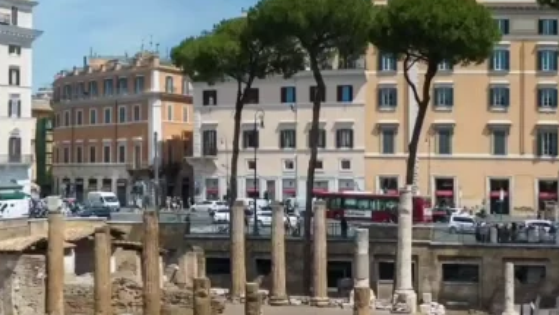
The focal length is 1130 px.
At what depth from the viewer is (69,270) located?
134 feet

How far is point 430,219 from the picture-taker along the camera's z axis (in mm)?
51307

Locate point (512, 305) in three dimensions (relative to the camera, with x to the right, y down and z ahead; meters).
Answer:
(8.30, 5.26, 40.04)

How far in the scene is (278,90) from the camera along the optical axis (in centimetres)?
6143

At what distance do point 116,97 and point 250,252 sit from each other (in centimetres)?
2929

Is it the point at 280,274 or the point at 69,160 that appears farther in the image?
the point at 69,160

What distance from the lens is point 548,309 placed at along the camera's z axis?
3761 centimetres

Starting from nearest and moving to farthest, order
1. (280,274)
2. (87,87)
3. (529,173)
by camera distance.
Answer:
(280,274)
(529,173)
(87,87)

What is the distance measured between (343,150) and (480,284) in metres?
18.3

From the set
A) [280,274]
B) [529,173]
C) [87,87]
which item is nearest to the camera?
[280,274]

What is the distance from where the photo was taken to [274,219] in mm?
38262

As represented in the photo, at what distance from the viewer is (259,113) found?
203ft

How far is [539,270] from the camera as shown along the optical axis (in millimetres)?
41940

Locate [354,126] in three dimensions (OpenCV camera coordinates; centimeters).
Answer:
(393, -160, 5906)

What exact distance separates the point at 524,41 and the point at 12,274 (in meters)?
30.9

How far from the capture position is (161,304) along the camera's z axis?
3531 centimetres

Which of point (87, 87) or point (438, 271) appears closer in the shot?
point (438, 271)

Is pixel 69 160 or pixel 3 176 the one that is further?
pixel 69 160

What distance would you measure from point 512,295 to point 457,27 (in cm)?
1016

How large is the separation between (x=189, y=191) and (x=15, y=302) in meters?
35.0

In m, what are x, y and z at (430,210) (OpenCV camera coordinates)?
(7.09, 2.47, 52.82)

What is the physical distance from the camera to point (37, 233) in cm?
4249

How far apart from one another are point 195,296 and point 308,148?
99.9 feet
